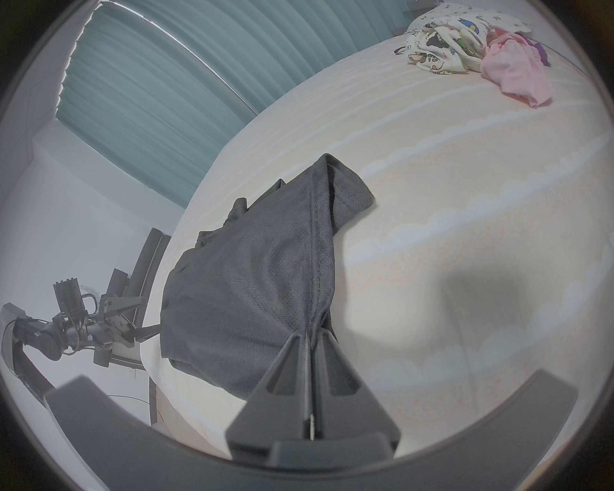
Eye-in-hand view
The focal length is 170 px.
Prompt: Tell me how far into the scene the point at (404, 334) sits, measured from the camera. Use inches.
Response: About 2.8 inches.

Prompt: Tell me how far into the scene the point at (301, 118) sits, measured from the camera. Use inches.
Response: About 12.8 inches.

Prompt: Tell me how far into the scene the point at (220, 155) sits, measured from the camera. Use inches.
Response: About 36.6 inches.

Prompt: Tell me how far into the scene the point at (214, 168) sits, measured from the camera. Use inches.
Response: About 31.1 inches.

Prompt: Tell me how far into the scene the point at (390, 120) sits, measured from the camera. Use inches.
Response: About 6.0 inches.

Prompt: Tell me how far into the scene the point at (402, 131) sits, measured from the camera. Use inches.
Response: About 5.3 inches.

